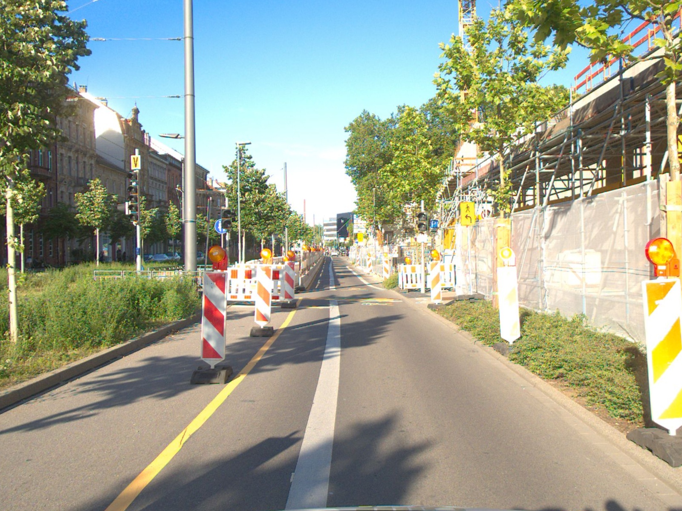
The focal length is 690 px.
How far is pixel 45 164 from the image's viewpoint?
71.9 meters

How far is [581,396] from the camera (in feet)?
23.8

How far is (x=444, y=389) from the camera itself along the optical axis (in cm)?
774

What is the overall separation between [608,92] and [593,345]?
16.9 feet

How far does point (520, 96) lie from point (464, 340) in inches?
267

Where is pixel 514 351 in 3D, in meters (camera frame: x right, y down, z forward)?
(2.60, 1.37, 10.21)

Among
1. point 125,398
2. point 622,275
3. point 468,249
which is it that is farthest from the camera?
point 468,249

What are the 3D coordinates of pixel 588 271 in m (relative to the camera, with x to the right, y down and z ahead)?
(4.28, 0.26, 11.75)

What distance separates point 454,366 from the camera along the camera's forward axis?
9.23 m

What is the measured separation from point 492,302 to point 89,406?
457 inches

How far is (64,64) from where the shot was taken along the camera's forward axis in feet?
33.5

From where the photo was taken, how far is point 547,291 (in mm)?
13275

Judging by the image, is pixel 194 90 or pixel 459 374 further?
pixel 194 90

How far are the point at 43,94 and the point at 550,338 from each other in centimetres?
829

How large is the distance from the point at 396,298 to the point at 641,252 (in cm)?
1485

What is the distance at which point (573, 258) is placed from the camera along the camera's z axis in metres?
11.9

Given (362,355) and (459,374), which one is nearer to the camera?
(459,374)

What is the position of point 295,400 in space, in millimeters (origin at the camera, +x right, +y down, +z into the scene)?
(-468, 1435, 7180)

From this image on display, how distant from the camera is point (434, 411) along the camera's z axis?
6702mm

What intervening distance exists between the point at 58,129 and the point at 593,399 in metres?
8.41

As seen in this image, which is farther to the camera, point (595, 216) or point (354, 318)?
point (354, 318)

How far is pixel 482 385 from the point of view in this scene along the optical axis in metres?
8.06

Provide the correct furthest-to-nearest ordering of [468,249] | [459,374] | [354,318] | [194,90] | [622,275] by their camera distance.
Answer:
1. [468,249]
2. [194,90]
3. [354,318]
4. [622,275]
5. [459,374]
